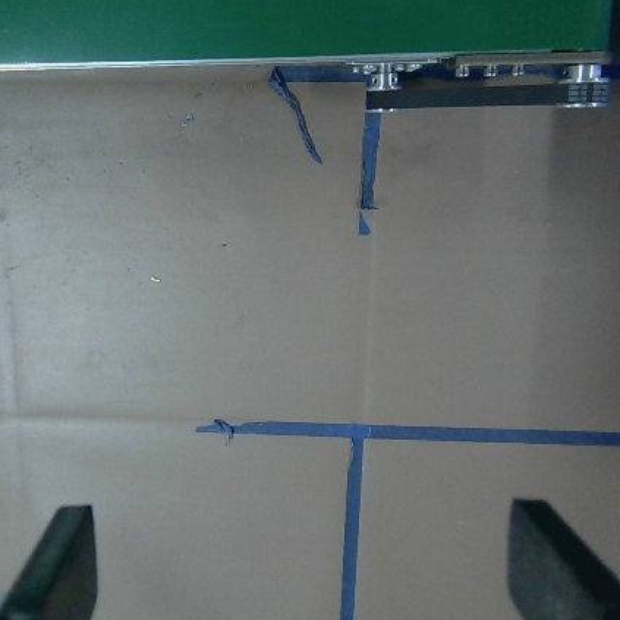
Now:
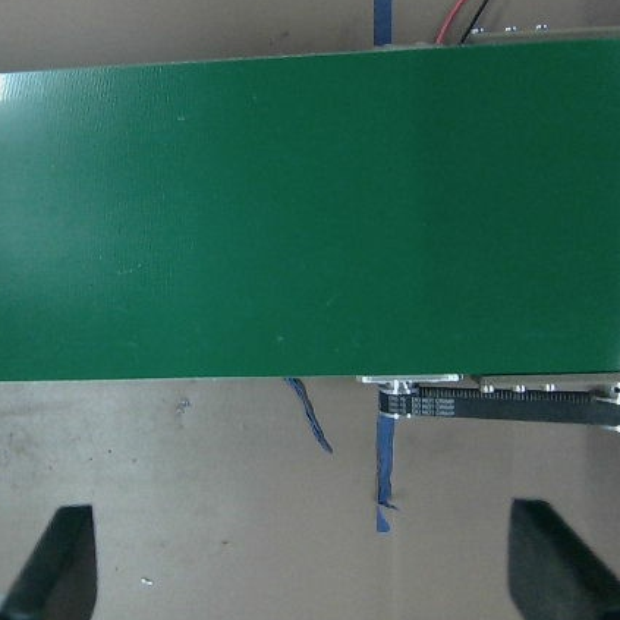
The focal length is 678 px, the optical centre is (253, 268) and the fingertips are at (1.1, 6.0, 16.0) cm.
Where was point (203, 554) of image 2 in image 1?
[204, 255]
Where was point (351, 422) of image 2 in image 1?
[339, 133]
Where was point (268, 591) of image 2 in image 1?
[262, 286]
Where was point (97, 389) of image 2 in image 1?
[109, 105]
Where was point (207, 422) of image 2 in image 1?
[209, 136]
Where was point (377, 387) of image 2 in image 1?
[364, 89]
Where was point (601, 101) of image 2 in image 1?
out of view
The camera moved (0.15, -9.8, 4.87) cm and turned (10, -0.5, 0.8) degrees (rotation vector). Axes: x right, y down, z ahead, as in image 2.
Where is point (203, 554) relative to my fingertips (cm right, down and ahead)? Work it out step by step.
Same point in image 1: (204, 255)
Lens distortion: small
With the camera's turn undone = (204, 255) rotated by (-10, 0.5, -0.8) degrees = (210, 375)
Disparity in y = 375 − 554 = -179 px
Pixels from centre = 375 − 268 = 107 px
Depth = (focal length × move down − pixels from centre × move ahead) / disparity = (678 × (-9.8) − 107 × 4.87) / (-179) = (-6644.4 − 521.09) / (-179) = -7165.49 / (-179) = 40.0 cm
Right of the camera = (x − centre x) × depth / focal length = (203 − 253) × 40.0 / 678 = -2.9 cm
Down from the camera = (y − centre y) × depth / focal length = (554 − 268) × 40.0 / 678 = 16.9 cm
Offset = (right, down, depth) − fingertips = (-2.9, 16.9, 40.0) − (1.1, 6.0, 16.0) = (-4.0, 10.9, 24.0) cm
Would closing now pinch that exact spot? no
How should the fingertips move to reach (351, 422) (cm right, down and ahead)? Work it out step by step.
Same point in image 1: (339, 133)
Lens distortion: small
With the camera's turn undone = (339, 133) rotated by (-10, 0.5, -0.8) degrees = (342, 252)
Disparity in y = 252 − 422 = -170 px
Pixels from centre = 252 − 268 = -16 px
Depth = (focal length × move down − pixels from centre × move ahead) / disparity = (678 × (-9.8) − (-16) × 4.87) / (-170) = (-6644.4 − (-77.92)) / (-170) = -6566.48 / (-170) = 38.6 cm
Right of the camera = (x − centre x) × depth / focal length = (351 − 253) × 38.6 / 678 = 5.6 cm
Down from the camera = (y − centre y) × depth / focal length = (422 − 268) × 38.6 / 678 = 8.8 cm
Offset = (right, down, depth) − fingertips = (5.6, 8.8, 38.6) − (1.1, 6.0, 16.0) = (4.5, 2.8, 22.6) cm
Would closing now pinch that exact spot? no
